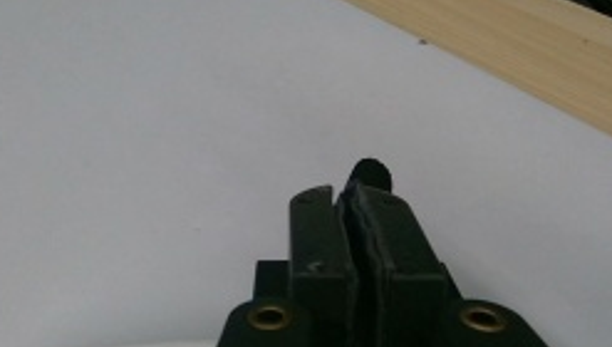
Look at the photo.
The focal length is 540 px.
The distance between the camera and the point at (83, 296) comes out to 17.0 cm.
The point at (338, 112) appears at a camera distance of 21.5 cm.
In camera coordinates, the point at (1, 192) has a depth of 20.0 cm.
In the comparison between the point at (68, 60) and the point at (546, 229), the closer to the camera is the point at (546, 229).
Measured from the camera, the point at (182, 135) is 21.2 cm away.
By my estimate, the point at (75, 60) is 24.6 cm from the camera.
The distance from the point at (546, 229) to the point at (338, 112) is 8.7 cm.
